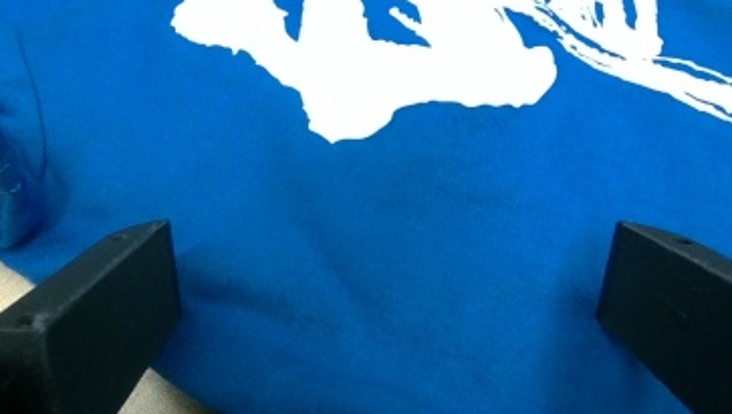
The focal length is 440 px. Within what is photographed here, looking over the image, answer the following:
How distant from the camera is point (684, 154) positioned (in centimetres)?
10.6

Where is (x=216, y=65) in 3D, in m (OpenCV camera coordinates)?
(-0.040, -0.038, 0.114)

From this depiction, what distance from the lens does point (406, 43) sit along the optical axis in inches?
4.80

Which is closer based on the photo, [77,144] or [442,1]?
[77,144]

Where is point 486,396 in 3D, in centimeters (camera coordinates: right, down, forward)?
(2.2, 3.5, 8.0)

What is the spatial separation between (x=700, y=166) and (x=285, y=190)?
3.82 inches

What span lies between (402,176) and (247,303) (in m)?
0.043

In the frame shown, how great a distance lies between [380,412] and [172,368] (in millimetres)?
39

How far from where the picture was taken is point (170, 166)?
0.325 ft

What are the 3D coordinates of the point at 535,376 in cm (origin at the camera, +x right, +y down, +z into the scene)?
(3.1, 3.2, 8.3)

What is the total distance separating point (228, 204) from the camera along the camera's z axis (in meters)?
0.095

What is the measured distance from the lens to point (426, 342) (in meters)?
0.085

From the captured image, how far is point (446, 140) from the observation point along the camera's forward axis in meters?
0.104

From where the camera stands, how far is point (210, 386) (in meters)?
0.079

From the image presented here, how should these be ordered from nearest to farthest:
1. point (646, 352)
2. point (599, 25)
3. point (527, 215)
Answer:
point (646, 352) → point (527, 215) → point (599, 25)

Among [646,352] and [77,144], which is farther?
[77,144]

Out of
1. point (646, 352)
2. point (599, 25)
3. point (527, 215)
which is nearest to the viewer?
point (646, 352)

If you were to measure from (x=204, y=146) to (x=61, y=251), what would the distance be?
0.037 m

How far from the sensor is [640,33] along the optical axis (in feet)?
0.407

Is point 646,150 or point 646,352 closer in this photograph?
point 646,352

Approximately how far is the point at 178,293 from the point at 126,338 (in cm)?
1.7

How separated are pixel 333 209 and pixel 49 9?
11.0 centimetres

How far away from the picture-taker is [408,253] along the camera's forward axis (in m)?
0.092
